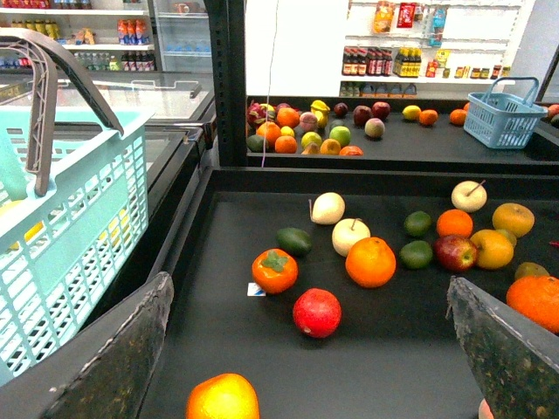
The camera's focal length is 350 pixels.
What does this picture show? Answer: It shows assorted fruit scattered on a dark surface, with plastic baskets nearby and shelves of bottles and other goods in the background.
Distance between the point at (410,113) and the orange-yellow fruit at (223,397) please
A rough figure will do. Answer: 1605mm
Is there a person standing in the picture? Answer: No, there is no person in view.
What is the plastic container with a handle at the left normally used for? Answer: Carrying shopping items
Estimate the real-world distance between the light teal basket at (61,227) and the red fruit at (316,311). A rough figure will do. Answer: 388mm
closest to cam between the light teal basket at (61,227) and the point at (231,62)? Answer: the light teal basket at (61,227)
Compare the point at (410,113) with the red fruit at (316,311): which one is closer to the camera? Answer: the red fruit
